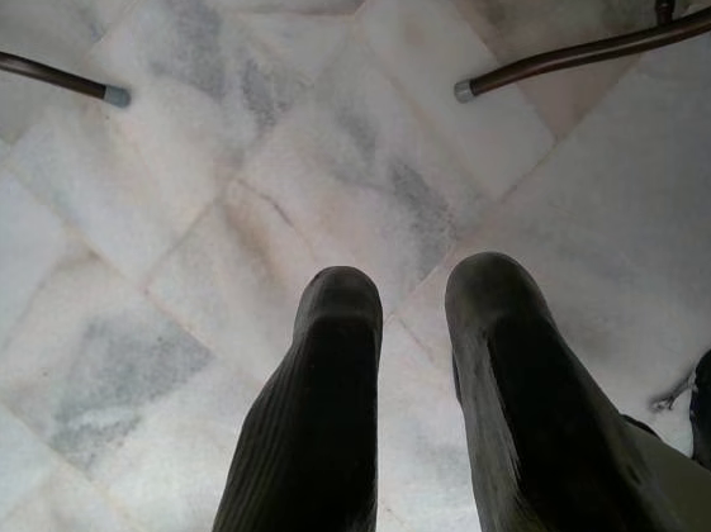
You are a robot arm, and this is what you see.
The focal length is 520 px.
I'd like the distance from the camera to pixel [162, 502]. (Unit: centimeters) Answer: 70.1cm
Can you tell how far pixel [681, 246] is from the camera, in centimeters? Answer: 62.2cm
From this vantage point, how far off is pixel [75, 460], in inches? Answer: 28.3in
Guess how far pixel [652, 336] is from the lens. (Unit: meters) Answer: 0.625m
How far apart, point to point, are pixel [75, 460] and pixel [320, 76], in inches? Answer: 24.1in
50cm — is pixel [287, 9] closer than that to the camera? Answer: No
